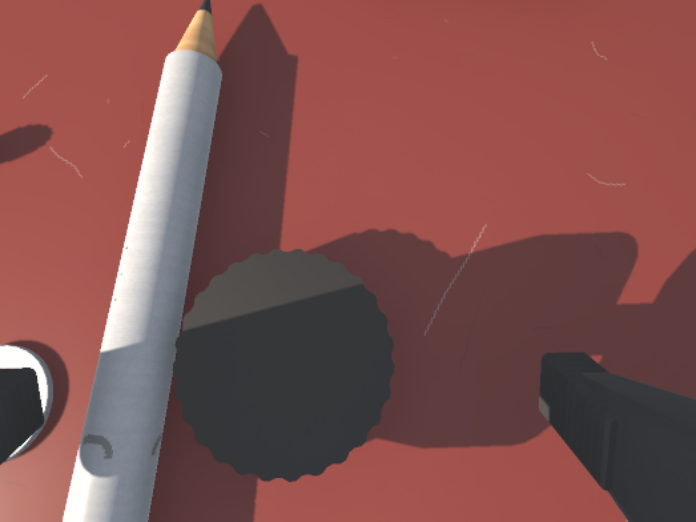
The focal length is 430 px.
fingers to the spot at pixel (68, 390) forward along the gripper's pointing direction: 0.011 m
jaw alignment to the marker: 0.029 m to the left, then 0.009 m up
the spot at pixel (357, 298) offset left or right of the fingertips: 0.014 m to the right
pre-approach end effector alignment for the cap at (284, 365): 0.001 m to the left, then 0.004 m up
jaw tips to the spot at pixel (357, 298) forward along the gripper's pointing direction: 0.008 m
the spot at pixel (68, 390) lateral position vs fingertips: 0.050 m to the left
